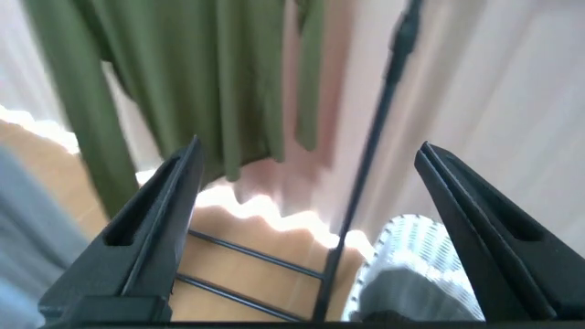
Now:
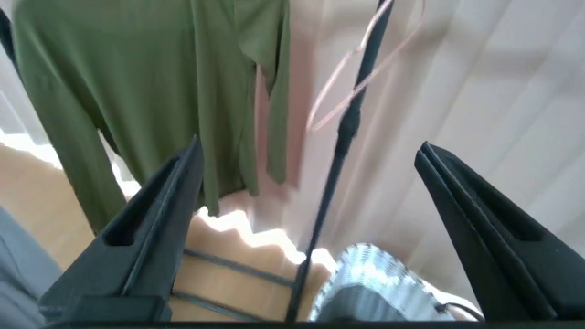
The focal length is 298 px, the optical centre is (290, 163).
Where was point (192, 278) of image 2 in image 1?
[210, 266]
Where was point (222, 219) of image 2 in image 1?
[244, 206]
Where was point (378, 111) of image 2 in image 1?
[429, 53]
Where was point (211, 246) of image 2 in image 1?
[231, 234]
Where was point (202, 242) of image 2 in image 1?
[221, 230]
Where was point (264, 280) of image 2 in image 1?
[291, 270]
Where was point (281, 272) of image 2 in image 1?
[309, 262]
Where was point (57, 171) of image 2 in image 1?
[71, 156]
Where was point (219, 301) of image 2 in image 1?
[240, 292]
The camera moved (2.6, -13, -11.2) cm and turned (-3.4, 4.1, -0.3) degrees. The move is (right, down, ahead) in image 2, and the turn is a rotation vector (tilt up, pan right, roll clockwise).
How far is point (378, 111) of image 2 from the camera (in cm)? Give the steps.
Same point in image 1: (429, 53)
Lens distortion: small
Corrected for the turn = (429, 53) rotated by (3.4, -4.1, 0.3) degrees = (407, 37)
Parallax in y = 37 − 111 = -74 px
Pixels from centre = 37 − 163 = -126 px
Depth = (focal length × move down − pixels from centre × move ahead) ÷ parallax = (298 × (-13) − (-126) × (-11.2)) ÷ (-74) = (-3874 − 1411.2) ÷ (-74) = -5285.2 ÷ (-74) = 71.4 cm
